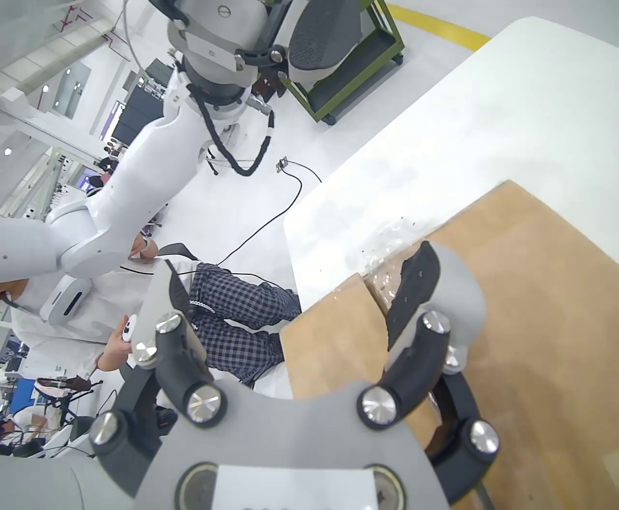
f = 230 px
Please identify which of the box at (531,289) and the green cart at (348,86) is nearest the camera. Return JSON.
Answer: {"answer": "box"}
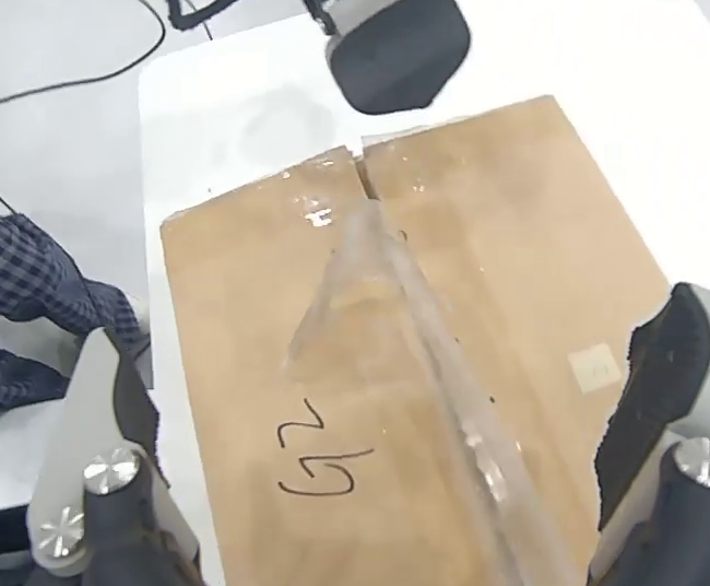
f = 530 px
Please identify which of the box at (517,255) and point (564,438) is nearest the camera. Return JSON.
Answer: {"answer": "point (564,438)"}
